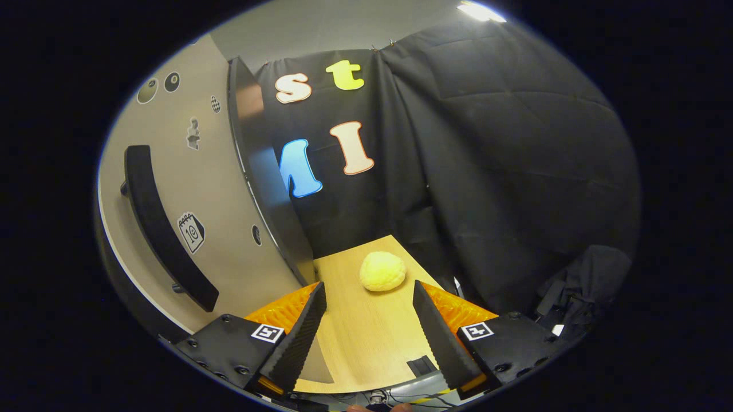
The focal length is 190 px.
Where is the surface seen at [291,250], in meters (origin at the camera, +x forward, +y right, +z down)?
(0.436, -0.197, 0.117)

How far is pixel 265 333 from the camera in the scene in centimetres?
6.0

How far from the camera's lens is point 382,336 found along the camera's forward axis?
390mm

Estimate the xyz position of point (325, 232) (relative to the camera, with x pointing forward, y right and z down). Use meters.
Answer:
(0.910, -0.213, 0.128)

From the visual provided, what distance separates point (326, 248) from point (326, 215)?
20.5cm

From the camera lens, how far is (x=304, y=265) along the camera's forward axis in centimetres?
50.9

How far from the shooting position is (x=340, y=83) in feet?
2.46

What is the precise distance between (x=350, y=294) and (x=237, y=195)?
20.47 inches

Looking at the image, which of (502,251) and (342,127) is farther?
(342,127)

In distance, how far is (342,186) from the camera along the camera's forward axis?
2.919ft

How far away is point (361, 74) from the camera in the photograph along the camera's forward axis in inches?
29.99

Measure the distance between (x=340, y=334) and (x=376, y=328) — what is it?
0.11 m

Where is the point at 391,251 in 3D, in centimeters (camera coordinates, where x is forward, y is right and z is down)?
(80.2, 11.2, 21.0)

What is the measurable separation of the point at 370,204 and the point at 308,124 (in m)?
0.57

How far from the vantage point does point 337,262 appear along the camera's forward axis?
0.80 m

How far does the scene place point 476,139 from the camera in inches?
22.42

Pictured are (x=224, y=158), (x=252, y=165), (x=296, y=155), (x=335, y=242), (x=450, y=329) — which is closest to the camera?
(x=450, y=329)

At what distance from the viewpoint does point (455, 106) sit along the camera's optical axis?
1.881 ft

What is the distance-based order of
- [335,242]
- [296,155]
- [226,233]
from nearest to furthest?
1. [226,233]
2. [296,155]
3. [335,242]

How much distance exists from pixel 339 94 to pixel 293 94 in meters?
0.24

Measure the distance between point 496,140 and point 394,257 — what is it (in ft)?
2.02

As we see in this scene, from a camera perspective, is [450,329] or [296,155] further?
[296,155]

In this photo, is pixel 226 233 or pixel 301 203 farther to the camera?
pixel 301 203
